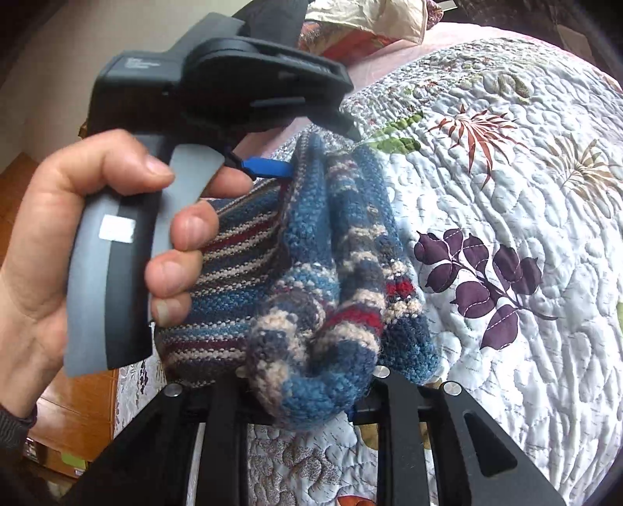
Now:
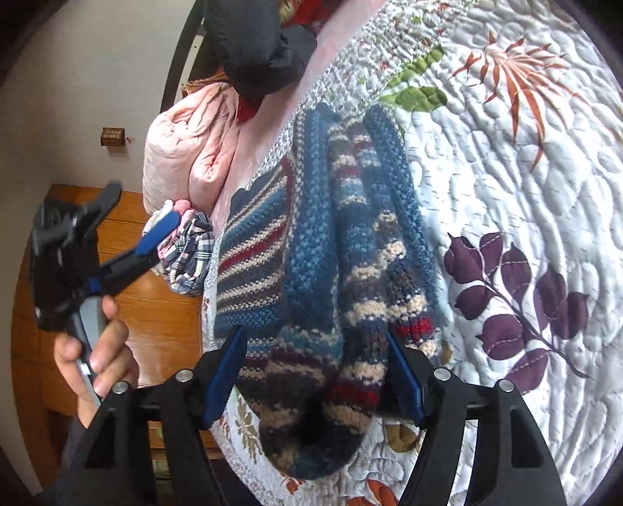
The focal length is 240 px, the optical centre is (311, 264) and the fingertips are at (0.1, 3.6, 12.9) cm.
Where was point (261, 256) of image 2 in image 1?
[237, 246]
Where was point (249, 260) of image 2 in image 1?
[221, 250]
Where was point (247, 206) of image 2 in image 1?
[227, 206]
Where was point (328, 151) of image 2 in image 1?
[326, 161]
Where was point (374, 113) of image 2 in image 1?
[362, 149]
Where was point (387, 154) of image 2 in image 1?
[370, 175]
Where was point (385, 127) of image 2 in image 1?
[370, 159]
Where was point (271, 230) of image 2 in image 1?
[255, 223]
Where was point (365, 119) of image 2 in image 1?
[353, 153]
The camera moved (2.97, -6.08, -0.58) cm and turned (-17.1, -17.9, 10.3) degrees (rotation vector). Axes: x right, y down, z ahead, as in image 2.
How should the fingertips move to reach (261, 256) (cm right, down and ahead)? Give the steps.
Same point in image 1: (237, 246)
Lens distortion: small
Corrected for the turn = (237, 246) rotated by (17.1, 17.9, -10.3) degrees = (304, 180)
Shift in y = 180 − 256 = -76 px
Pixels from centre = 180 − 264 = -84 px
Depth = (focal length × move down − pixels from centre × move ahead) / shift = (240 × (-6.08) − (-84) × (-0.58)) / (-76) = (-1459.2 − 48.72) / (-76) = -1507.92 / (-76) = 19.8 cm
Right of the camera = (x − centre x) × depth / focal length = (261 − 311) × 19.8 / 240 = -4.1 cm
Down from the camera = (y − centre y) × depth / focal length = (256 − 264) × 19.8 / 240 = -0.7 cm
From the fingertips = (right, down, depth) − fingertips = (-4.1, -0.7, 19.8) − (0.1, 3.6, 12.9) = (-4.2, -4.3, 6.9) cm
Between the fingers? no
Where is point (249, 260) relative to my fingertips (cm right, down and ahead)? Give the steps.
Same point in image 1: (221, 250)
Lens distortion: small
Corrected for the turn = (221, 250) rotated by (17.1, 17.9, -10.3) degrees = (290, 188)
Shift in y = 188 − 260 = -72 px
Pixels from centre = 188 − 264 = -76 px
Depth = (focal length × move down − pixels from centre × move ahead) / shift = (240 × (-6.08) − (-76) × (-0.58)) / (-72) = (-1459.2 − 44.08) / (-72) = -1503.28 / (-72) = 20.9 cm
Right of the camera = (x − centre x) × depth / focal length = (249 − 311) × 20.9 / 240 = -5.4 cm
Down from the camera = (y − centre y) × depth / focal length = (260 − 264) × 20.9 / 240 = -0.3 cm
From the fingertips = (right, down, depth) − fingertips = (-5.4, -0.3, 20.9) − (0.1, 3.6, 12.9) = (-5.5, -3.9, 8.0) cm
Between the fingers? no
